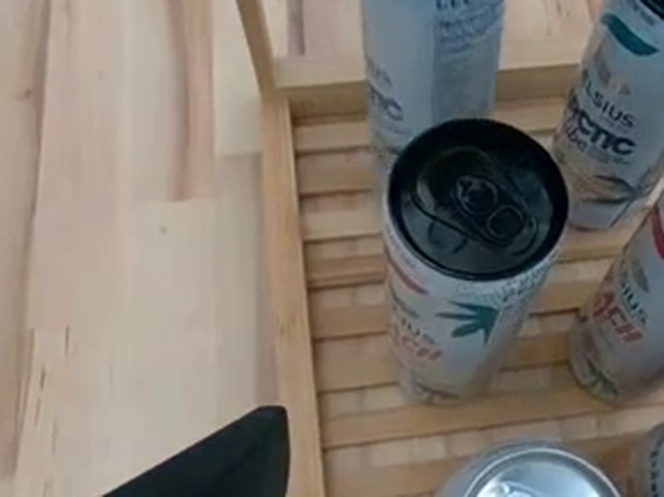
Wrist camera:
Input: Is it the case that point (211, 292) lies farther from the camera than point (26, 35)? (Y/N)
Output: N
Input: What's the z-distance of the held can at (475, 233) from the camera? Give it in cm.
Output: 22 centimeters
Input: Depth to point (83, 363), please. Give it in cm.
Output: 38 centimeters
